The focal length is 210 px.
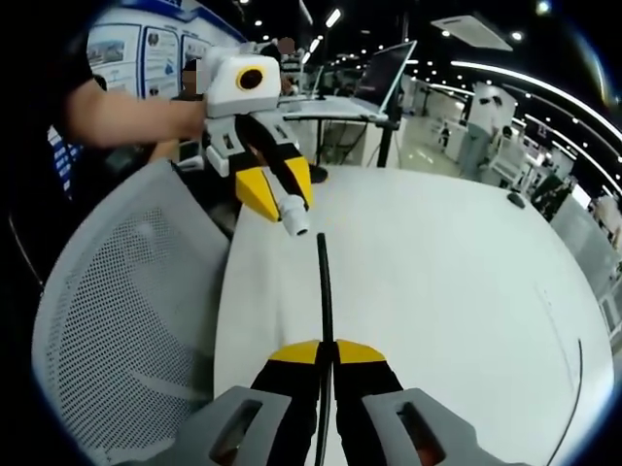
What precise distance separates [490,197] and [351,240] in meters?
0.59

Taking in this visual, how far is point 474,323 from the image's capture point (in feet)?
0.67

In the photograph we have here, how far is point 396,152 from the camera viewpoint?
68.38 inches

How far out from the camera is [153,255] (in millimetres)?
169

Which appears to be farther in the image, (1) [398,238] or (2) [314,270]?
(1) [398,238]

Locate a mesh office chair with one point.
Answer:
[118,321]

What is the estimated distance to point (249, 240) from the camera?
30.0cm

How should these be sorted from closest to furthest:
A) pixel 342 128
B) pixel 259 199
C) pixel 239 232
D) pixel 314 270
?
pixel 259 199 < pixel 314 270 < pixel 239 232 < pixel 342 128

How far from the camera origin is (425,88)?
3.84 meters

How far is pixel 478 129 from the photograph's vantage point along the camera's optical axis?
2.10 meters

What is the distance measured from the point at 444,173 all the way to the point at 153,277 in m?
3.36

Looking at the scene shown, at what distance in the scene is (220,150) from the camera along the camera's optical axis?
0.15 meters

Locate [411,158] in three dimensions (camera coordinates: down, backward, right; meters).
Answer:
(-1.296, -2.829, 1.467)

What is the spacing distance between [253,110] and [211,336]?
260 millimetres

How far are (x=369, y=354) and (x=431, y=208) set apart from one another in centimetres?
41.1

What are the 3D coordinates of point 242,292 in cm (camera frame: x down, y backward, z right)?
(6.3, -23.4, -9.3)

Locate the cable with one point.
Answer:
[323,282]

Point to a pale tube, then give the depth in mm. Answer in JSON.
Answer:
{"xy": [293, 216], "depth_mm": 145}

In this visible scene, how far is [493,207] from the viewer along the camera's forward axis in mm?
460

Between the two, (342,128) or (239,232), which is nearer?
(239,232)
